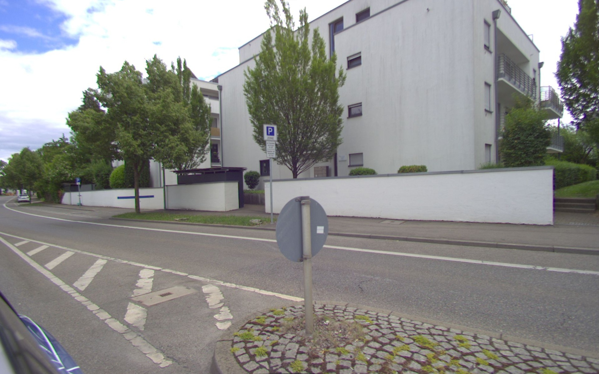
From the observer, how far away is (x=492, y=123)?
602 inches

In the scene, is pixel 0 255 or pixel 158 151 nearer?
pixel 0 255

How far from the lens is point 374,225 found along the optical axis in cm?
1011

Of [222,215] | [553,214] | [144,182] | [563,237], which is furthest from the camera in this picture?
[144,182]

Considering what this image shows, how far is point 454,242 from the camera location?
24.4 feet

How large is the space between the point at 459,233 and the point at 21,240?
13.4 metres

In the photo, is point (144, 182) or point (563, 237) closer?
point (563, 237)

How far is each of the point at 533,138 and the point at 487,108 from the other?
185 inches

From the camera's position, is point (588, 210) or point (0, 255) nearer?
point (0, 255)

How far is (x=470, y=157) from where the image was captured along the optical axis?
13.7m

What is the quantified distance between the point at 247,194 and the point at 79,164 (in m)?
35.9

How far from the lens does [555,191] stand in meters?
8.63

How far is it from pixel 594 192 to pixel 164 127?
19.8m

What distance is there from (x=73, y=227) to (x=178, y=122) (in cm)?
721

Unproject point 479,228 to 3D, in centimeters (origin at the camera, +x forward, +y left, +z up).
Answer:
(858, -508, -114)

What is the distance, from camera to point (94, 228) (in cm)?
1356

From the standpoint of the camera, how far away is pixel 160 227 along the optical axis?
12.9 meters

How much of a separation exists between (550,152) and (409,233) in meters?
6.30

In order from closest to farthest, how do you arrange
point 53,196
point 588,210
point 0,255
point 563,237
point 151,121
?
point 563,237
point 0,255
point 588,210
point 151,121
point 53,196

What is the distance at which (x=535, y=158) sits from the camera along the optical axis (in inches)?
426

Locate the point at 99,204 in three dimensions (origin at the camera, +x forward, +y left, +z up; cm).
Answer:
(3110, 1955, -178)

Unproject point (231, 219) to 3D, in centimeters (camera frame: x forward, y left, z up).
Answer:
(1273, 260, -135)

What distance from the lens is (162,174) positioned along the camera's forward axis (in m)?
29.8
